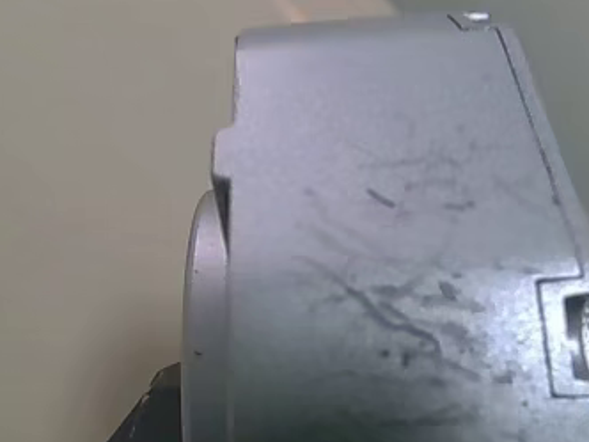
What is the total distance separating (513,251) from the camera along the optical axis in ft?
0.217

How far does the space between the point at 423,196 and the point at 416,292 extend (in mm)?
10

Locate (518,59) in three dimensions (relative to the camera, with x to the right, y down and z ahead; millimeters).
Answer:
(25, -18, 81)

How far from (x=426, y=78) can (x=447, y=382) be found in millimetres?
35

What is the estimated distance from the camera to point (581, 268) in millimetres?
65

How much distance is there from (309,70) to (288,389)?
0.120 feet

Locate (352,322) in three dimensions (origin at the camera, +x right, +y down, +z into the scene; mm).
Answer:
(5, 9, 62)

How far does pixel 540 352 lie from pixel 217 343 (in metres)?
0.031

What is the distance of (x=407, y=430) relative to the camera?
0.195 ft

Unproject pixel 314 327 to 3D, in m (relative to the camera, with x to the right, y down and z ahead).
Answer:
(0.002, 0.010, 0.062)

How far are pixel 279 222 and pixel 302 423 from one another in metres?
0.019

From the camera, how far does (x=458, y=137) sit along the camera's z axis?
0.241ft

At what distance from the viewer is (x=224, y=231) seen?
0.073 m

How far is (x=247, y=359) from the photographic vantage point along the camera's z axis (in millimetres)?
62

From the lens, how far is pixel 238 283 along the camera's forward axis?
0.212 ft

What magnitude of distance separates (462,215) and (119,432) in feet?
0.141

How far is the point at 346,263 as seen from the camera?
6.5 centimetres

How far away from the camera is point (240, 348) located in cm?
6.2
